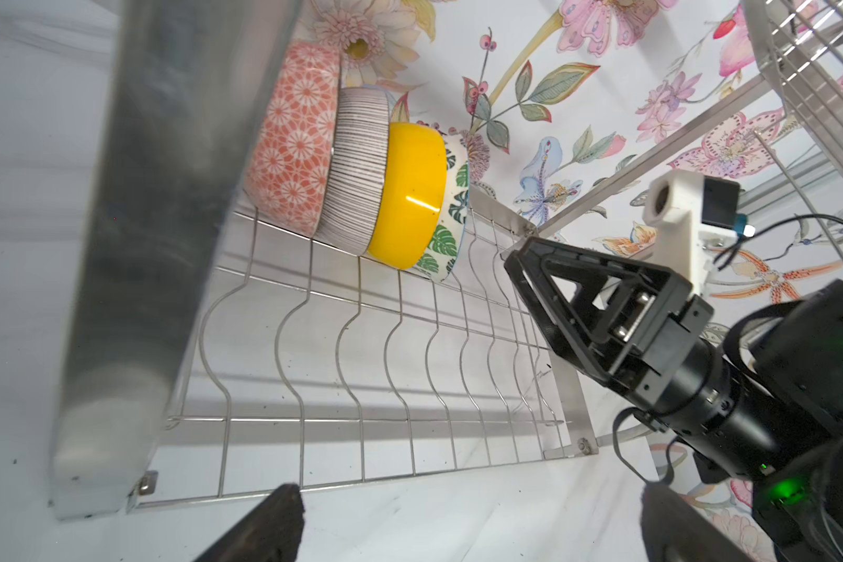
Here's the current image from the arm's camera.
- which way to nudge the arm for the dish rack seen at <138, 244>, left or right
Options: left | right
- left
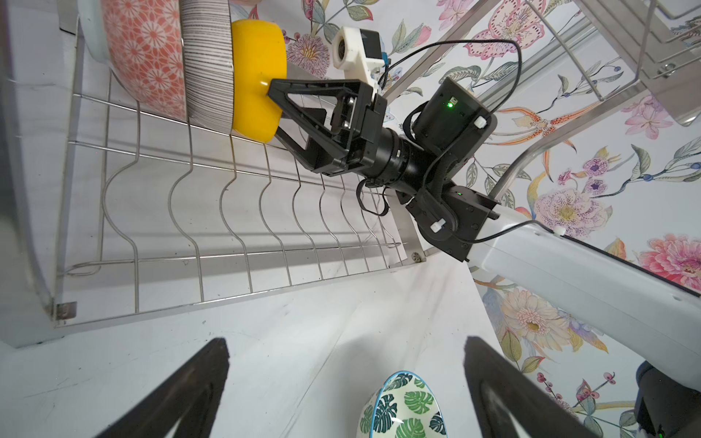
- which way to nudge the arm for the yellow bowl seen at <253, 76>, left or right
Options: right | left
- left
